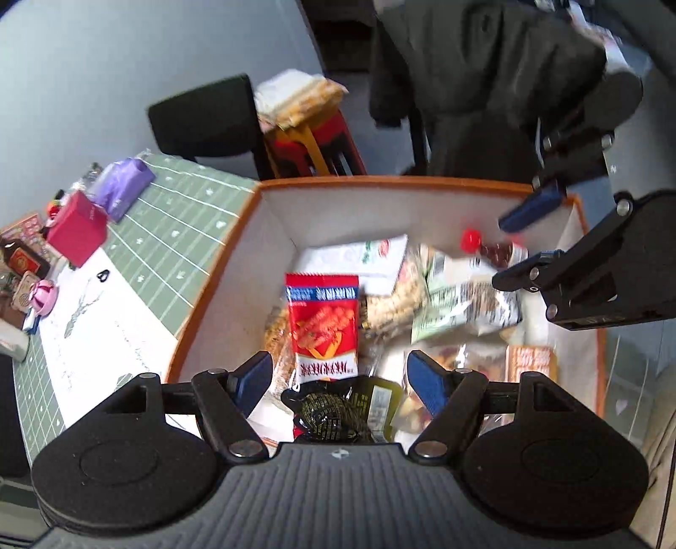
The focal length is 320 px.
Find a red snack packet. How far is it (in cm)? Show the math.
Pixel: (322, 302)
Endpoints: (322, 275), (322, 379)
Size in the image = 379 - 275 = 104 px
Real size ≈ 8.6 cm
Depth = focal length * real size / size in the image = 320 * 8.6 / 104 = 26.5 cm
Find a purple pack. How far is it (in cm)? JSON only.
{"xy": [123, 182], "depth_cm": 57.4}
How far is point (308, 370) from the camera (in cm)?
24.1
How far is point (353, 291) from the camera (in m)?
0.265
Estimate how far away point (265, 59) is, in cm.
101.0
